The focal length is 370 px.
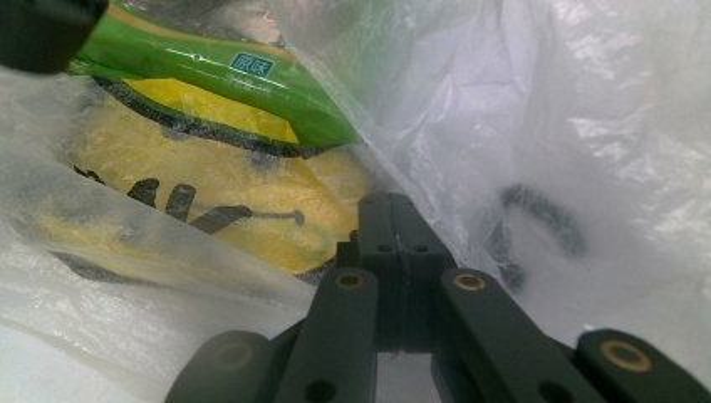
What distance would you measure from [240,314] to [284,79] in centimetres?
7.1

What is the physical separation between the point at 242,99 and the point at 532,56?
111 mm

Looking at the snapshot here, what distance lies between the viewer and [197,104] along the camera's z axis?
119mm

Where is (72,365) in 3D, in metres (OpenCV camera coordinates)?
(-0.074, 0.043, 0.094)

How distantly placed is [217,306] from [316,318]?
49 mm

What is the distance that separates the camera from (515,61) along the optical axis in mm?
142

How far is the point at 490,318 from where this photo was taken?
0.204ft

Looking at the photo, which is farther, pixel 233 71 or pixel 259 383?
pixel 233 71

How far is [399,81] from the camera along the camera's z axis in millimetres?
134

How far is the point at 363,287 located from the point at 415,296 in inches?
0.62

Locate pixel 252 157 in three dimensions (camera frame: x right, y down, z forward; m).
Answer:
(-0.033, -0.015, 0.118)

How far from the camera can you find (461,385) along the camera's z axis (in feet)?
0.213

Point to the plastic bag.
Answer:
(545, 126)

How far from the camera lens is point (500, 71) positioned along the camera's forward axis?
0.464ft

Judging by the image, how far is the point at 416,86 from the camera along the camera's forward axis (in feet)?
0.445

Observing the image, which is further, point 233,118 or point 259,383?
point 233,118

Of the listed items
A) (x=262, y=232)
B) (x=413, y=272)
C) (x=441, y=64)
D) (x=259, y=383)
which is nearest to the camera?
(x=259, y=383)

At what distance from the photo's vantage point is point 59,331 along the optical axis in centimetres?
9.5
